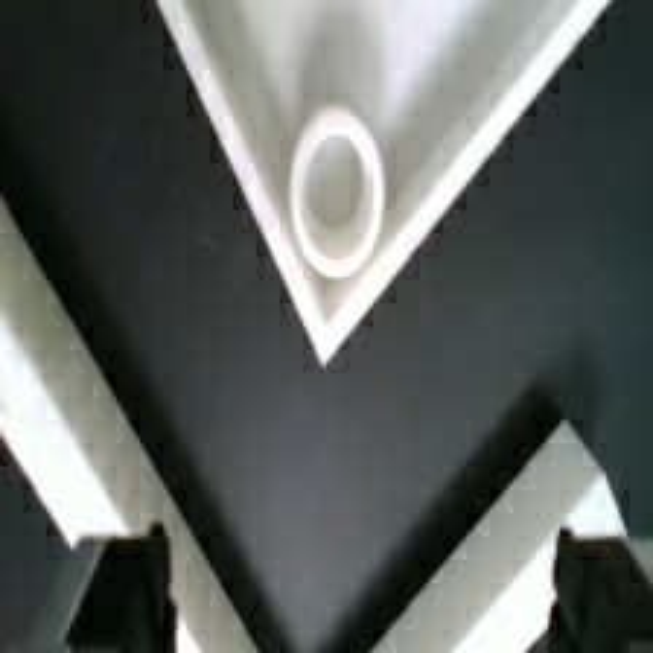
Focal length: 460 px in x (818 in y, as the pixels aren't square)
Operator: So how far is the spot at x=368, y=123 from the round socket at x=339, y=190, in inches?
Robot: 0.7 in
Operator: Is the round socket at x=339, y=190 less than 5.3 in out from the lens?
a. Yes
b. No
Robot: b.
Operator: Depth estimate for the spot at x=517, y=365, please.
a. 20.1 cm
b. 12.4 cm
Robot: a.
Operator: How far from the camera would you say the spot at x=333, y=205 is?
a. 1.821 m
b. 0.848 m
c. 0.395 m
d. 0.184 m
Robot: d.
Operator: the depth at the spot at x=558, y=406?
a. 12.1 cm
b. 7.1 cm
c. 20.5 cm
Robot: c.
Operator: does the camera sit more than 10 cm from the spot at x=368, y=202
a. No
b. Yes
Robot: b.
